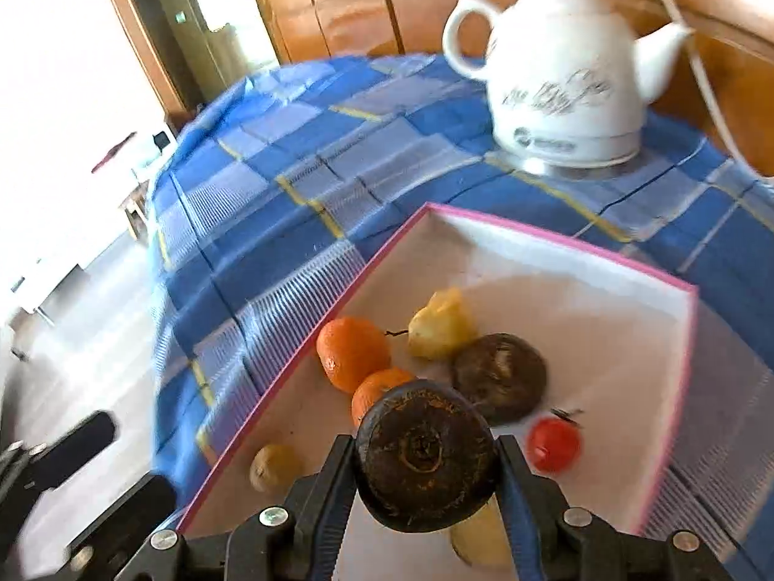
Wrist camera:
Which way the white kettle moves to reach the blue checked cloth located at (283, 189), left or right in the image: left.
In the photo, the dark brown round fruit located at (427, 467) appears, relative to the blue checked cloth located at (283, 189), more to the right.
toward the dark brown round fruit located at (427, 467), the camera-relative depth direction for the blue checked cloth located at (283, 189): closer
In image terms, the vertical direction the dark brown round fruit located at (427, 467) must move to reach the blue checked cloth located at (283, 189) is up.
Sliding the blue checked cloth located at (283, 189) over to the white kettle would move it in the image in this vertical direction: up.
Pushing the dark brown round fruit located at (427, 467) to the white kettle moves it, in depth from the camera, farther
